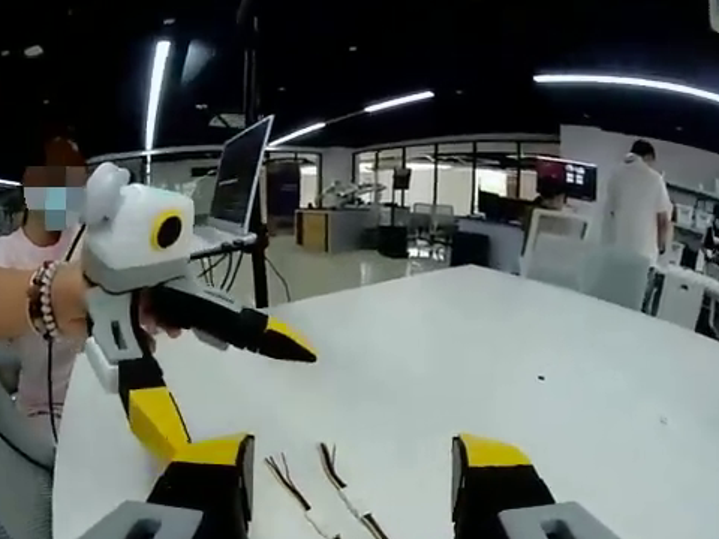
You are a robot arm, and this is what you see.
(1) Which sits further from the lens, the spot at pixel (220, 367) or the spot at pixel (271, 497)?
Options: the spot at pixel (271, 497) | the spot at pixel (220, 367)
Solution: the spot at pixel (220, 367)
(2) How far off is the spot at pixel (184, 404) from whoever took this picture?
Options: 310 mm | 575 mm
Solution: 310 mm
(3) The spot at pixel (418, 280) and the spot at pixel (385, 491): which one is nearer to the camera?
Options: the spot at pixel (418, 280) | the spot at pixel (385, 491)
Solution: the spot at pixel (385, 491)
(4) what is distance of the spot at pixel (146, 277) to the camera
Options: 789 mm | 374 mm | 177 mm | 1663 mm
Solution: 177 mm
